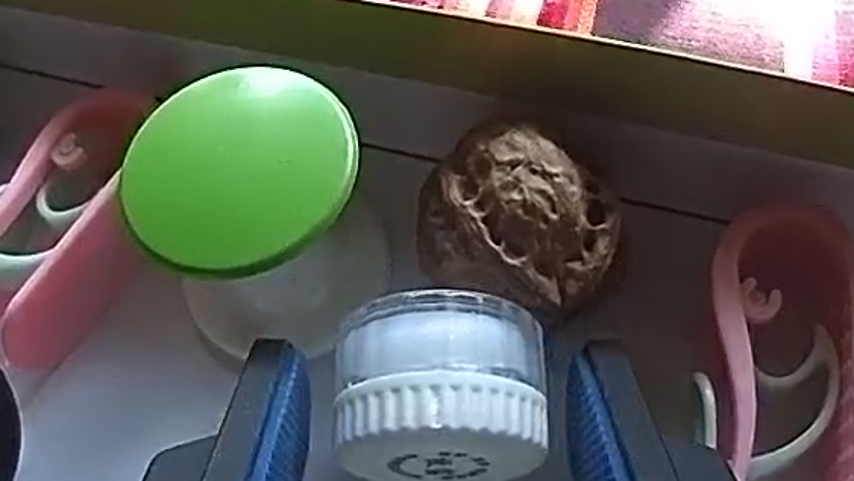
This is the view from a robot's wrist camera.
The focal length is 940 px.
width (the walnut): 2.7 centimeters
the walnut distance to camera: 11.5 centimeters
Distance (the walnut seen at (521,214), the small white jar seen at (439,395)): 2.5 centimeters
